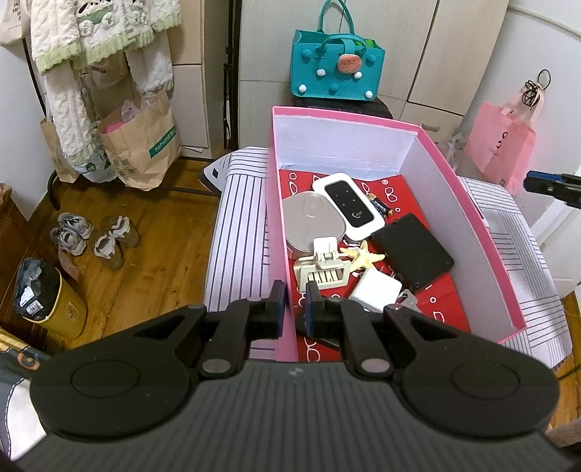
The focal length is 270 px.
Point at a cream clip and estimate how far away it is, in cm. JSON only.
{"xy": [321, 267], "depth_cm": 24.3}
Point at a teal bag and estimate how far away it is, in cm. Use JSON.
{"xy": [336, 65], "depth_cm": 73.2}
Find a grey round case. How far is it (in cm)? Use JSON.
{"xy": [312, 225], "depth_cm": 28.9}
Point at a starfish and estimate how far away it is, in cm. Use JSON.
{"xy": [363, 256], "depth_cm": 28.6}
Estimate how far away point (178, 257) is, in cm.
100.0
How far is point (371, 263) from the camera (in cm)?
28.1
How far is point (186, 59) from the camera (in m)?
0.914
